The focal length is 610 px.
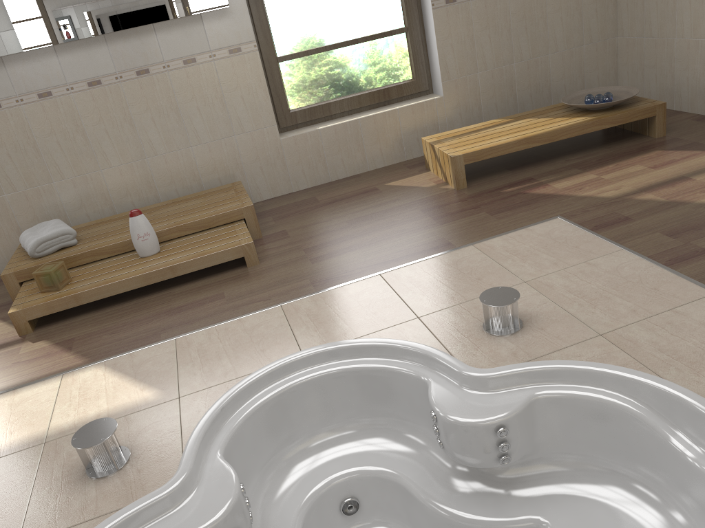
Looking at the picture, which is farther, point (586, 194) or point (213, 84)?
point (213, 84)

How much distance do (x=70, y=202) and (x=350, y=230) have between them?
1941mm

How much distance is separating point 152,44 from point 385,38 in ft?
5.39

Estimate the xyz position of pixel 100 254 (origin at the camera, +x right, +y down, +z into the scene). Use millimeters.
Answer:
(-1447, -53, 3501)

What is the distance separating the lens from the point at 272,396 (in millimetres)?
2332

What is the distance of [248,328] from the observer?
2.73m

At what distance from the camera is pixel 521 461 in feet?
7.01

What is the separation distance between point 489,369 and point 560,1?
140 inches

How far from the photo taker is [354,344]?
94.9 inches

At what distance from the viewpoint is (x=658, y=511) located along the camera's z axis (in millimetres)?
1907

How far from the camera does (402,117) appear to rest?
4.51m

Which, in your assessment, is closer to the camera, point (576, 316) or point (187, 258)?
point (576, 316)

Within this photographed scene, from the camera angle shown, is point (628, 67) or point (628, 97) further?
point (628, 67)

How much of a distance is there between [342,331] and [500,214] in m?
1.29

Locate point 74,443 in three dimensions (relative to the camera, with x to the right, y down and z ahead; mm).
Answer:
(-907, 584, 1988)

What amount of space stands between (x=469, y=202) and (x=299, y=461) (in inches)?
73.6

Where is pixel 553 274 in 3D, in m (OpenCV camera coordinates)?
(0.86, 0.05, 2.63)

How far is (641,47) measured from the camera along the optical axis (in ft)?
15.0

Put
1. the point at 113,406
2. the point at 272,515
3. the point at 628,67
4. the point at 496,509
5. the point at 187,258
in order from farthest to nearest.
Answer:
1. the point at 628,67
2. the point at 187,258
3. the point at 113,406
4. the point at 272,515
5. the point at 496,509

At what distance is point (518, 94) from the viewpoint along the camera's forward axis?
4717 millimetres

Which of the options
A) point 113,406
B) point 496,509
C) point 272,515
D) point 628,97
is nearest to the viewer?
point 496,509

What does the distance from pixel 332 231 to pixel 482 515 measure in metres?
1.95

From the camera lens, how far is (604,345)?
212 centimetres
